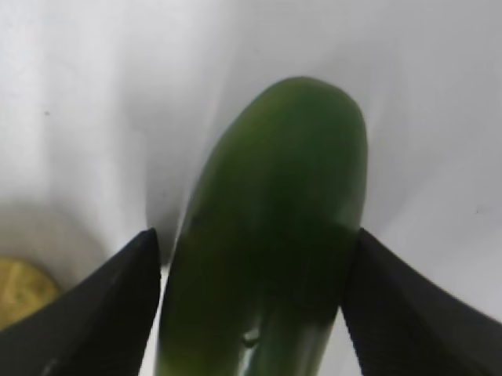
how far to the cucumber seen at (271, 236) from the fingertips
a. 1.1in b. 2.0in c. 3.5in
a

